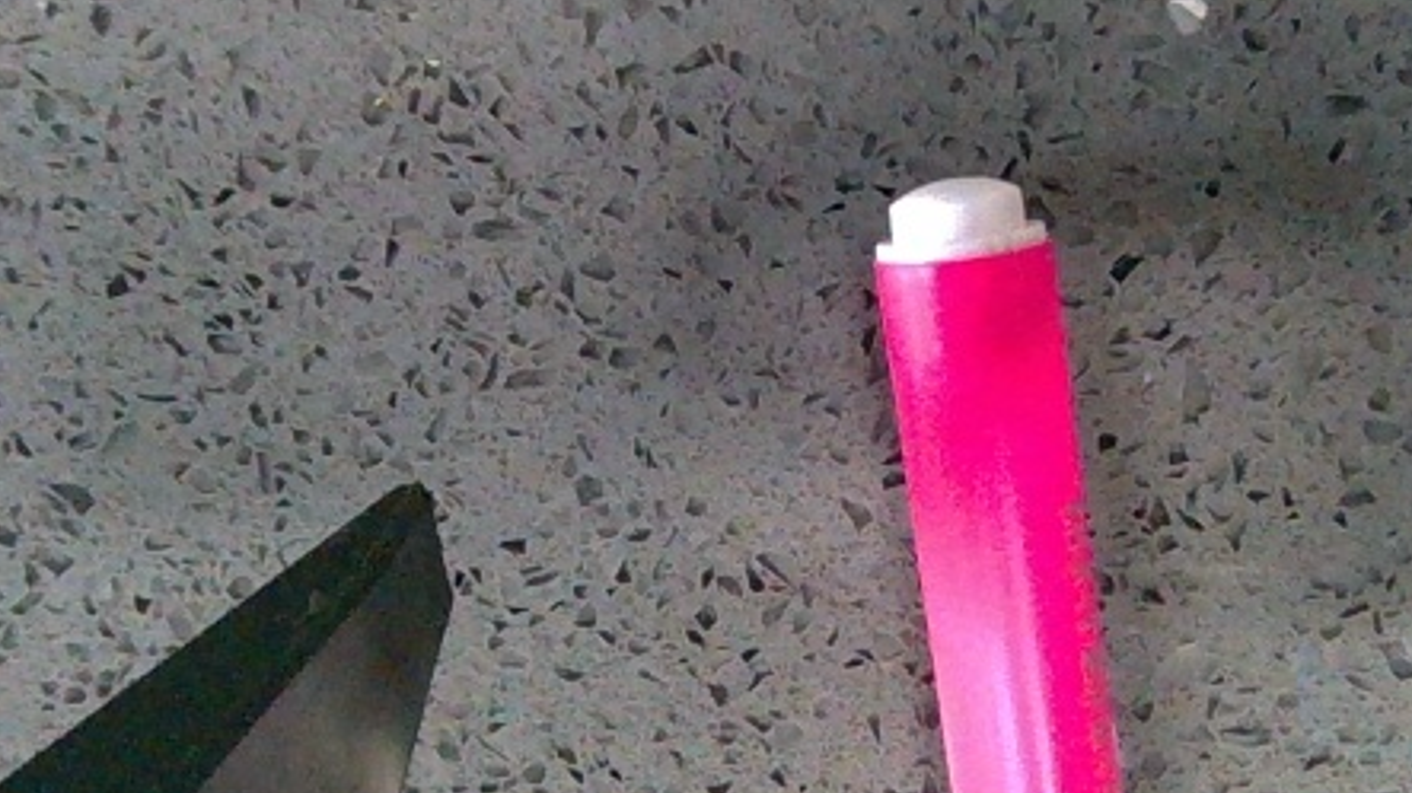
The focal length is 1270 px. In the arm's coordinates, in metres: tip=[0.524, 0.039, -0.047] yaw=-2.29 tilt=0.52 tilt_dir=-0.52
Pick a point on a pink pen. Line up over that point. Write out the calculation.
Pink pen: pixel (1005, 581)
Spot straight below the gripper: (942, 509)
Offset right in the picture ≈ 0.005 m
Offset up in the picture ≈ -0.006 m
Picture right, in the arm's axes = (cos(yaw), sin(yaw)) = (cos(-2.29), sin(-2.29)) = (-0.659, -0.752)
Picture up, in the arm's axes = (-sin(yaw), cos(yaw)) = (0.752, -0.659)
Move = offset right × picture right + offset up × picture up = 0.005 × (-0.659, -0.752) + (-0.006) × (0.752, -0.659) = (-0.008, 0.000) m
Goal = tip + move = (0.524, 0.039) + (-0.008, 0.000) = (0.516, 0.039) m
Length of the move = √((-0.008)² + 0.000²) = 0.008 m
Lined up to begin with (within 0.02 m)? 0.008 < 0.02, so yes
